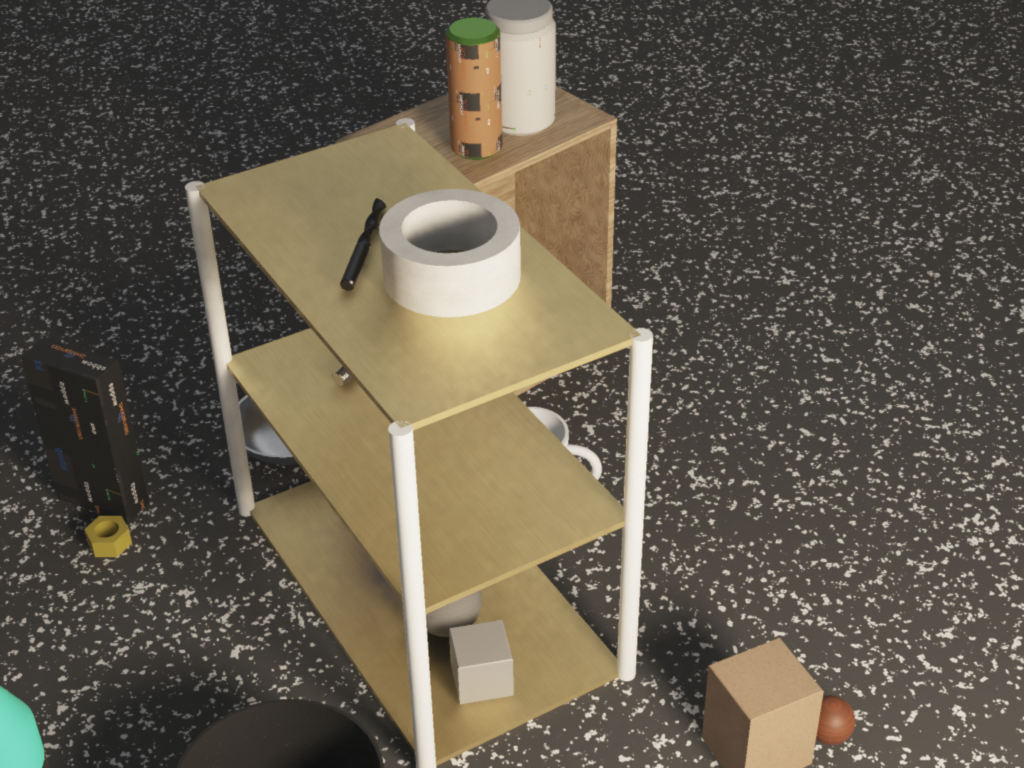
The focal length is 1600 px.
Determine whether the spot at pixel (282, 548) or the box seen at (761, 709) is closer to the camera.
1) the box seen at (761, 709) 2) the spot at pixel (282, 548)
1) the box seen at (761, 709)
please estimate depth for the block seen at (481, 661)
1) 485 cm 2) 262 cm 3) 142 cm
3) 142 cm
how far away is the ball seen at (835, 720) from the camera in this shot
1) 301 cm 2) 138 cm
2) 138 cm
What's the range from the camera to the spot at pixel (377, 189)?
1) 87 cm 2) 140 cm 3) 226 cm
2) 140 cm
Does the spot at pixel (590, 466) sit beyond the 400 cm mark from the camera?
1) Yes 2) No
2) No
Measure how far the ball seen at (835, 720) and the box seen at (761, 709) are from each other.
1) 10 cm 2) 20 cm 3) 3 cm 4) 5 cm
1) 10 cm
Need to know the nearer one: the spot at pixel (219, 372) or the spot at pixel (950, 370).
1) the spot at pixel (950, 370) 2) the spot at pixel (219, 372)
2) the spot at pixel (219, 372)
